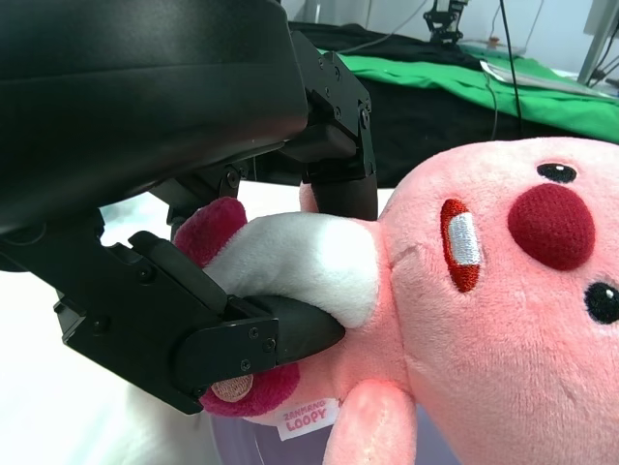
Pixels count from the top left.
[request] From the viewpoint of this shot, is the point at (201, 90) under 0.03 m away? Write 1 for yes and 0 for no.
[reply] 0
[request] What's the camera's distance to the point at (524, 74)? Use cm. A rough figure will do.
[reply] About 102 cm
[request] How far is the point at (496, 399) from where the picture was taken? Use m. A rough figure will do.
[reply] About 0.09 m
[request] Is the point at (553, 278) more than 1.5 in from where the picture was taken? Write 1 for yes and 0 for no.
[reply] 1
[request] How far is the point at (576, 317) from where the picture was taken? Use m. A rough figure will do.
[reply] About 0.09 m
